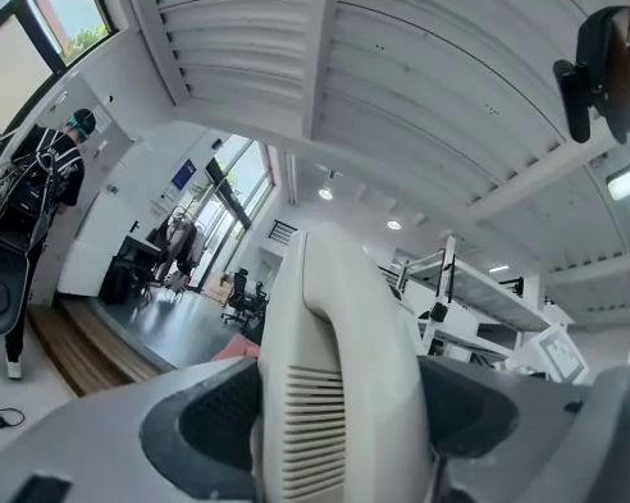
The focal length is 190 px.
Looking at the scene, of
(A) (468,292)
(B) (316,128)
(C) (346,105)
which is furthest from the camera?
(B) (316,128)

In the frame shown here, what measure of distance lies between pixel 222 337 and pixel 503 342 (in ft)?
21.97

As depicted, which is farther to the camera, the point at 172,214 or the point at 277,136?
the point at 172,214

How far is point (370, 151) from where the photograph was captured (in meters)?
1.84

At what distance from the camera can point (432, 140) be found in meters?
1.39

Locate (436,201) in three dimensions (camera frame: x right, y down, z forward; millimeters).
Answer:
(1242, -533, 1738)

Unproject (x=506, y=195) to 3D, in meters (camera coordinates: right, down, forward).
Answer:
(1.723, -0.542, 1.234)

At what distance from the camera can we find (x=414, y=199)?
182.9 cm

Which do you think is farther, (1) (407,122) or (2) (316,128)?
(2) (316,128)

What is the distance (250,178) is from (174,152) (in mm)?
3251

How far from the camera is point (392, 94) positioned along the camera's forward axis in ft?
3.96

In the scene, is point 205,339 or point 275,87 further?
point 205,339

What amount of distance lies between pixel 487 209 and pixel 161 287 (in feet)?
17.33

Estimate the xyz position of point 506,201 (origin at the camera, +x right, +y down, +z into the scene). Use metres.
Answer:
(1.740, -0.487, 1.254)

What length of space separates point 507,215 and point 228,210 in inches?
232.24

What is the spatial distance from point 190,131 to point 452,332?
3897 mm

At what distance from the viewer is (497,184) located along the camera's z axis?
1.34 meters

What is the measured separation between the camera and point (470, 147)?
1.23 m

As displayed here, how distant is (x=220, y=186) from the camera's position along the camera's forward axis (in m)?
4.33

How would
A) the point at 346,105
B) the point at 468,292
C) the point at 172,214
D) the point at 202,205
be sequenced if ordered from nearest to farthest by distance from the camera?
the point at 468,292
the point at 346,105
the point at 172,214
the point at 202,205

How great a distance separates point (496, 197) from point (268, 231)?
673.8 cm

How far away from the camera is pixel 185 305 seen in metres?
3.56

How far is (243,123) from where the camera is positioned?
1874 millimetres
